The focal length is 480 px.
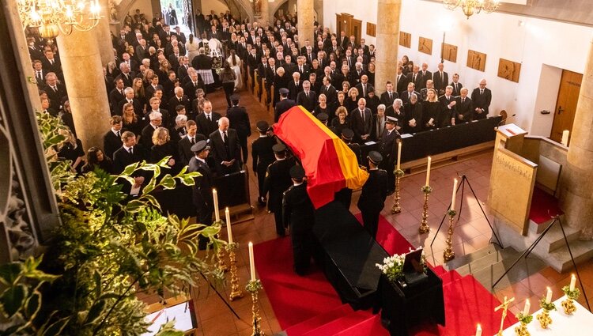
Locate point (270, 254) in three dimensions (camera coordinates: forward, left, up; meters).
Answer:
(6.70, 0.36, -1.21)

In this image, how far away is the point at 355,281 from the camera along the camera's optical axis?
5465 millimetres

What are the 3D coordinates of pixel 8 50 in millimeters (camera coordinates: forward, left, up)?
(1379, 832, 338)

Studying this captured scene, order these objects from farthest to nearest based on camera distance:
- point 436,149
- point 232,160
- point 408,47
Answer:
point 408,47 → point 436,149 → point 232,160

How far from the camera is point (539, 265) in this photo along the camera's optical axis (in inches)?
244

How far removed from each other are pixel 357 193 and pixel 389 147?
1004mm

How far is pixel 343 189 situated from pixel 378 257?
1293 millimetres

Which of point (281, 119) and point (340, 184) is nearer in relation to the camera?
point (340, 184)

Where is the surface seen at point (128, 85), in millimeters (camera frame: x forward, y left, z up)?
(11117, 3913, 1915)

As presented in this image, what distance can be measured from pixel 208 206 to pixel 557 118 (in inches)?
325

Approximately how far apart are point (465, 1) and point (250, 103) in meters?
6.41

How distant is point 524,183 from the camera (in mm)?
6066

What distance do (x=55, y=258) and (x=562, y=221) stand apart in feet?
21.5

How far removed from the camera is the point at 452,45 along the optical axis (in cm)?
1312

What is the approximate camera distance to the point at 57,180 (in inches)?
75.0

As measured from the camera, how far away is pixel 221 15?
23.0 m

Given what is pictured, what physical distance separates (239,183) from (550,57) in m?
7.25

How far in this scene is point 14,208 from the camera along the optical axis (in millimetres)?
1361

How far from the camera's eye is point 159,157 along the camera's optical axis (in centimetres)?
735

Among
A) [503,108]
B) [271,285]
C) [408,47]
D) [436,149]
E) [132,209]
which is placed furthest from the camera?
[408,47]

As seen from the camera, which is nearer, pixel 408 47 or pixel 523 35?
pixel 523 35

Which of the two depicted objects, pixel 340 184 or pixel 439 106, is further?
pixel 439 106

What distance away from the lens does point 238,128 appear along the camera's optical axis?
9.16 meters
